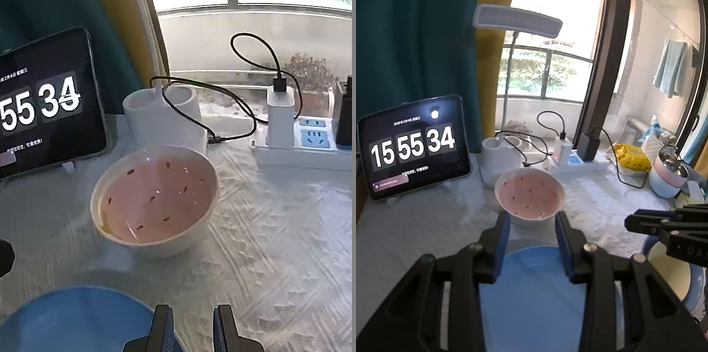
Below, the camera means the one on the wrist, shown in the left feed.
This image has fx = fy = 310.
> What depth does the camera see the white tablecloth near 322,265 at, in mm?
About 248 mm from the camera.
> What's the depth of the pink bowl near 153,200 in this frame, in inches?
Close to 13.1 in.
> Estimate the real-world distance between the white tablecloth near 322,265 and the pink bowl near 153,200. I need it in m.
0.184 m
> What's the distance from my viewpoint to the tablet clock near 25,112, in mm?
The camera is 386 mm from the tablet clock near 25,112.
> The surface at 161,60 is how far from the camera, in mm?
That's 405 mm.
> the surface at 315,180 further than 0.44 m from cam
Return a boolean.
False
